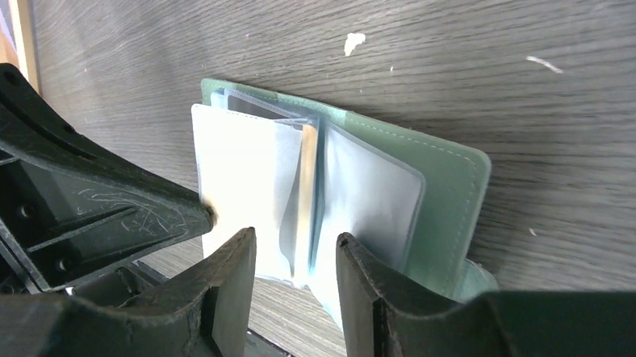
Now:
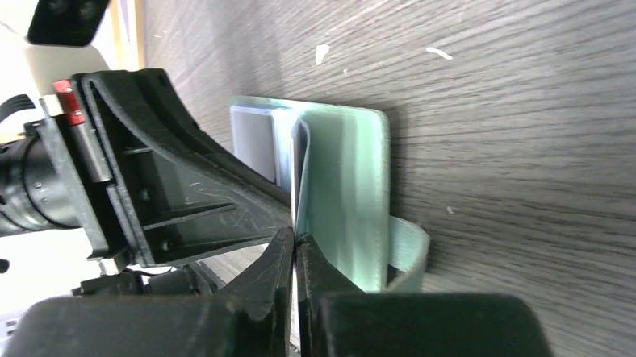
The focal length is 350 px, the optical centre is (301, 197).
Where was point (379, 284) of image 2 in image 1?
hidden
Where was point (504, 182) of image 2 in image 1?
[615, 210]
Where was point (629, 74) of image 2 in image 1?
out of view
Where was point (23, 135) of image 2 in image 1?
out of view
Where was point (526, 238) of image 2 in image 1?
[635, 266]
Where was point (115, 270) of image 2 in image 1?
hidden
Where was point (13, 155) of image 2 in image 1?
out of view
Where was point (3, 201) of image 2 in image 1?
out of view
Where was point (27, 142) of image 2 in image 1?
out of view
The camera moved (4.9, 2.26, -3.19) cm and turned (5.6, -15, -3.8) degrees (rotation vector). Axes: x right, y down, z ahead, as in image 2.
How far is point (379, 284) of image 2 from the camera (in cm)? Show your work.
Match in image 1: hidden, so can't triangulate
Depth ≈ 14.6 cm
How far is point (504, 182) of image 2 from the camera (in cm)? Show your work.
Match in image 1: (615, 210)
Lens distortion: small
Without the rotation = (615, 210) rotated by (-5.6, 15, 3.8) degrees = (841, 289)
Parallax in x = 841 − 504 = 337 px
Pixels from centre = 841 − 301 = 540 px
Depth = (focal length × move right − pixels from centre × move ahead) ÷ parallax = (350 × 4.9 − 540 × (-3.19)) ÷ 337 = (1715 − (-1722.6)) ÷ 337 = 3437.6 ÷ 337 = 10.2 cm
